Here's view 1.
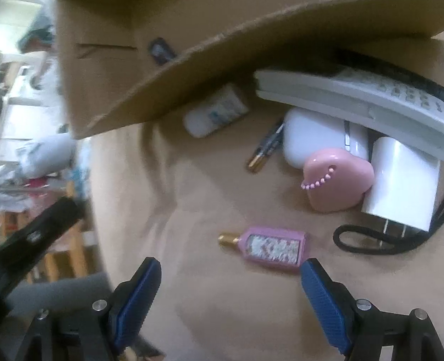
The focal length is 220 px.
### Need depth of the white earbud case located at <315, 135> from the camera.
11.8 cm

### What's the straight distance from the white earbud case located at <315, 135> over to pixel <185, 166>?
11.1 cm

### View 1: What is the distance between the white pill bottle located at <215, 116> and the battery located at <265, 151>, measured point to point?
4.5 cm

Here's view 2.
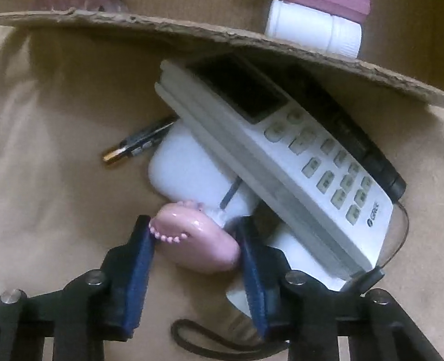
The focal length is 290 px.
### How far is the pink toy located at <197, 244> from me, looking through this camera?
9.9 cm

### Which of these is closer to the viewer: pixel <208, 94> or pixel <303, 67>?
pixel <208, 94>

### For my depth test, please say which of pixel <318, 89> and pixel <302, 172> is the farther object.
pixel <318, 89>

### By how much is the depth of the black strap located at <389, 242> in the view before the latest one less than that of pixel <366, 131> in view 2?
3.6 cm

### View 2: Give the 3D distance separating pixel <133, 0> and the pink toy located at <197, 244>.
13.9 cm

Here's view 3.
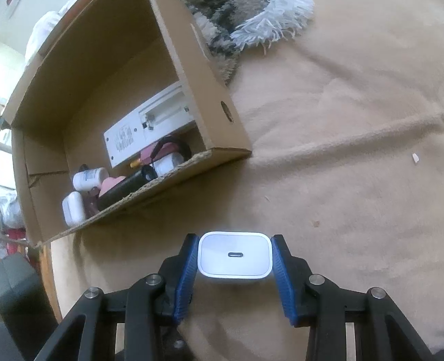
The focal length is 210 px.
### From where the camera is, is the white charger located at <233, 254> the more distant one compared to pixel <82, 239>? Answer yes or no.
no

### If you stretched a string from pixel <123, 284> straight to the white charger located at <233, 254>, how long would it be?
16.8 cm

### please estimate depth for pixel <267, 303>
13.4 cm

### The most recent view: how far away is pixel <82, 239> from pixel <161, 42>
28.9 cm

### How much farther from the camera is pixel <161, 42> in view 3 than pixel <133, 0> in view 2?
6.7 cm

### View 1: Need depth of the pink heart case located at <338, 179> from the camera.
9.0 cm

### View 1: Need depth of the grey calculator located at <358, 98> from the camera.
8.8 cm

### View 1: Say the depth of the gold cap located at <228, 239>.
15.8 cm

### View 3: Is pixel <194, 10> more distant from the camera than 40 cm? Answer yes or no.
no

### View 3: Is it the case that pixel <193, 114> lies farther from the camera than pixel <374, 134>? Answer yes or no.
no

